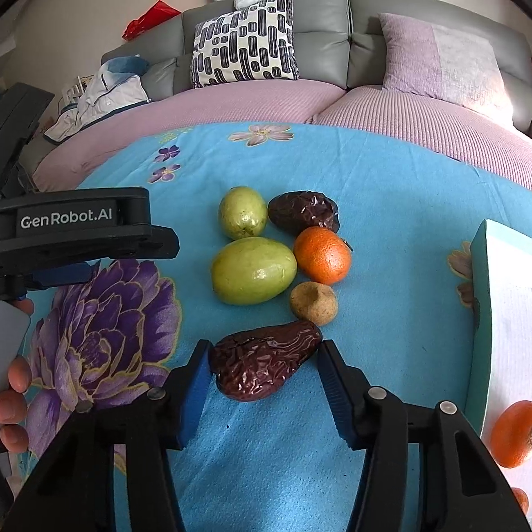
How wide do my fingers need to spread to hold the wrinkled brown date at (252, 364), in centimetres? 3.1 centimetres.
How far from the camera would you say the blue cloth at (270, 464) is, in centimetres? 9.4 centimetres.
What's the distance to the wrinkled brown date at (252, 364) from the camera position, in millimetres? 103 millimetres.
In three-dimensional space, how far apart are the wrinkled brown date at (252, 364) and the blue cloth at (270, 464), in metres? 0.051 metres.
